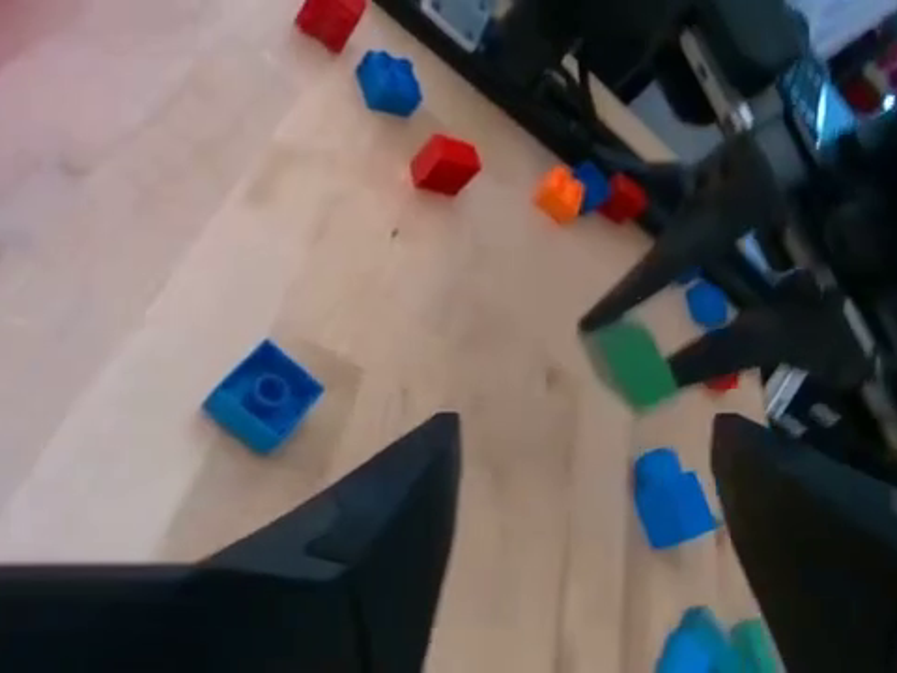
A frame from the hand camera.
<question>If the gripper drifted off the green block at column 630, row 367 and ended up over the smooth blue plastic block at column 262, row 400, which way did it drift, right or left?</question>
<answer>left</answer>
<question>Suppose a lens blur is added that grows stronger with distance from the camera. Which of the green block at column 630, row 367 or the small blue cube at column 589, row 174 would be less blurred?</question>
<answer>the green block</answer>
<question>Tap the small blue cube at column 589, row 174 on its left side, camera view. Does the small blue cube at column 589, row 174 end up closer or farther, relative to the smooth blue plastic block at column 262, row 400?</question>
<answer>farther</answer>
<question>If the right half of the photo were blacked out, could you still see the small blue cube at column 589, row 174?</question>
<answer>no</answer>
